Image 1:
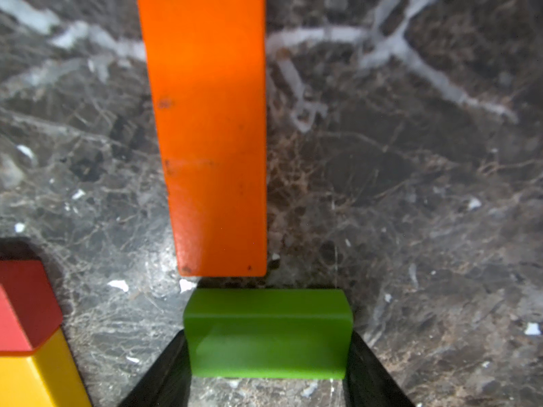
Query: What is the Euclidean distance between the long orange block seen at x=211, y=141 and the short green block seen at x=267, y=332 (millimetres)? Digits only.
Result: 63
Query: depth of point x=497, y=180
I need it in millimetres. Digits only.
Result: 80
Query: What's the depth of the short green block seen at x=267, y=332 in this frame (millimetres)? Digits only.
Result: 81
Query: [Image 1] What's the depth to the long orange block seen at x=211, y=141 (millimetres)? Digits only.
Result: 62
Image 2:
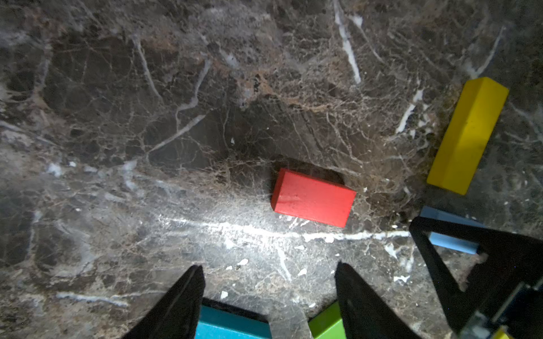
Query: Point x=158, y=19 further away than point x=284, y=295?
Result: no
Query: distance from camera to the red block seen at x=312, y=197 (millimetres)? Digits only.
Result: 140
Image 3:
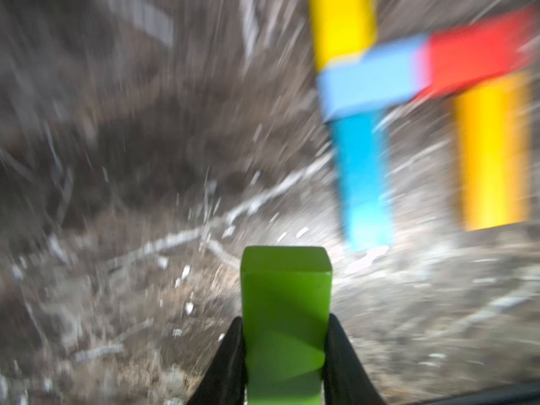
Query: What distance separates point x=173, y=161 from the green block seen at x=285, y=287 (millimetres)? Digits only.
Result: 140
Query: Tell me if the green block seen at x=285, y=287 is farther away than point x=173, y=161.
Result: no
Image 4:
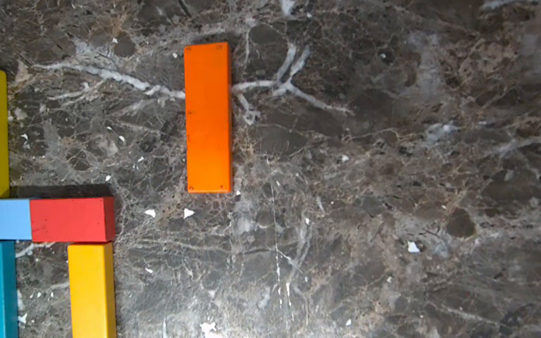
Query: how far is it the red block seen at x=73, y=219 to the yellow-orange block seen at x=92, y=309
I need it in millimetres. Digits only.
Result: 63
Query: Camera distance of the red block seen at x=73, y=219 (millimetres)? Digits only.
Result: 238
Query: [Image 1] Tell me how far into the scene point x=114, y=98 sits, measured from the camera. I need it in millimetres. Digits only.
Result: 70
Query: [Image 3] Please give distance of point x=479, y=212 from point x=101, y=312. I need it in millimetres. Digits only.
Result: 307
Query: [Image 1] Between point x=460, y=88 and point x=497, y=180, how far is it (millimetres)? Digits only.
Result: 33
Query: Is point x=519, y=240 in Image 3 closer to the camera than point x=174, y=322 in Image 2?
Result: no
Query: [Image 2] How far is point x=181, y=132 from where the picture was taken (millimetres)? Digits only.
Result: 132
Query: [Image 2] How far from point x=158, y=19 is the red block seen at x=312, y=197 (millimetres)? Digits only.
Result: 150
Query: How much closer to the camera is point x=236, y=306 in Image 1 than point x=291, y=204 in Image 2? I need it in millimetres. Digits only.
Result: 56
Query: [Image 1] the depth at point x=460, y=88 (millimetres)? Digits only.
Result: 71
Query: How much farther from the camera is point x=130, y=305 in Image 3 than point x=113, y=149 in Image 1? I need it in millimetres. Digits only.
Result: 126
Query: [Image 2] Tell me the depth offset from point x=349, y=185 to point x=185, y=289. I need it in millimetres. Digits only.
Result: -86
